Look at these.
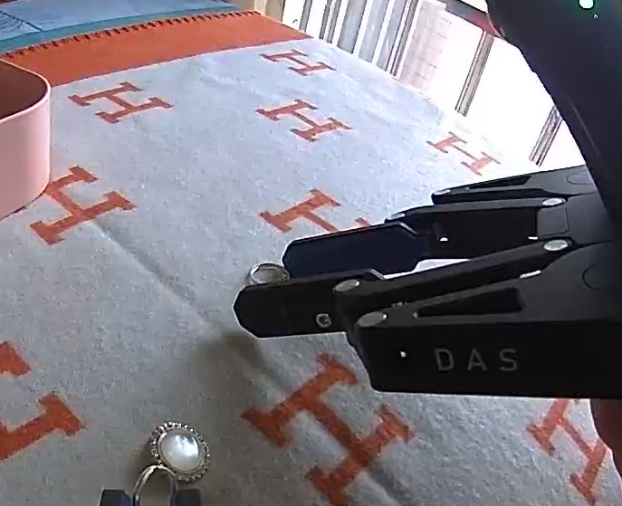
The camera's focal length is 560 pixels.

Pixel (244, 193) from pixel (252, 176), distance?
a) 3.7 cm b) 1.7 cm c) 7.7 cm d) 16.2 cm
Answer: b) 1.7 cm
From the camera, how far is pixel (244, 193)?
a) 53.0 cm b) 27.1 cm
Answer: b) 27.1 cm
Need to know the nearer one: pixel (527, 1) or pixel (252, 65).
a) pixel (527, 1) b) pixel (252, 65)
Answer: a) pixel (527, 1)
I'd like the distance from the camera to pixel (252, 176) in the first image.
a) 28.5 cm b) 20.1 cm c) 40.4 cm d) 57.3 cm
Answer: a) 28.5 cm
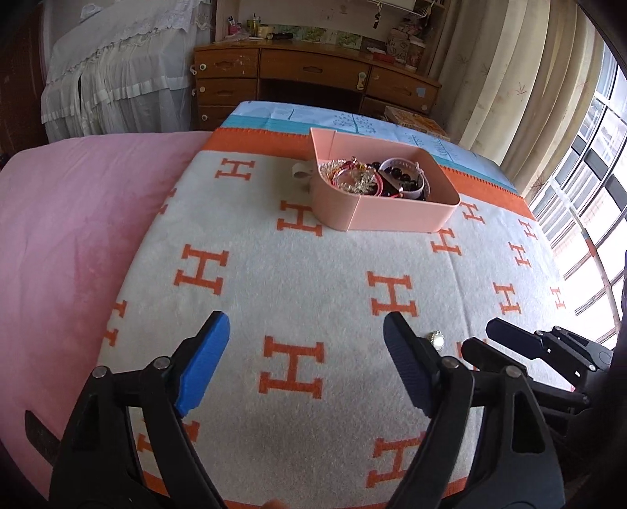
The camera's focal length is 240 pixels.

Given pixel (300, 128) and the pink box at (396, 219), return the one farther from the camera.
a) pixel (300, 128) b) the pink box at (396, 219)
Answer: a) pixel (300, 128)
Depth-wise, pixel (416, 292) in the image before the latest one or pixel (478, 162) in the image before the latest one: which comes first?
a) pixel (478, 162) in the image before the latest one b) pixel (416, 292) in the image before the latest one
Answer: b) pixel (416, 292) in the image before the latest one
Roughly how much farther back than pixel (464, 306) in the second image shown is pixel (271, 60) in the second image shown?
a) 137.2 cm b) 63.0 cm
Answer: b) 63.0 cm
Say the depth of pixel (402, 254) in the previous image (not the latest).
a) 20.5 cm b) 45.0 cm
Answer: a) 20.5 cm
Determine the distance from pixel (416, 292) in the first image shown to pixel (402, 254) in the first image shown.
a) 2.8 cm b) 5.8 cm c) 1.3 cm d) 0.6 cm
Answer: b) 5.8 cm
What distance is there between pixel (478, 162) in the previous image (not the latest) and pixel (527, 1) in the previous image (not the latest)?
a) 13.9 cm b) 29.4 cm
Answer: b) 29.4 cm
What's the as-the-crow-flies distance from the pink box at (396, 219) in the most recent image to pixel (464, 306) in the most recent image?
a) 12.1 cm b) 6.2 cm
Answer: a) 12.1 cm
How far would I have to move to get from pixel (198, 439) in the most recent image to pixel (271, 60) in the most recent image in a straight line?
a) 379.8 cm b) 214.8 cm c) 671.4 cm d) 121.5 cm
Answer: d) 121.5 cm
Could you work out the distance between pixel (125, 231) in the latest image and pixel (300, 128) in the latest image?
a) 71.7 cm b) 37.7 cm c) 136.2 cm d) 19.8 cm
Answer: b) 37.7 cm
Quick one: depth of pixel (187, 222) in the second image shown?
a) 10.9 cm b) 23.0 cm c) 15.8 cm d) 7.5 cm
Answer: b) 23.0 cm
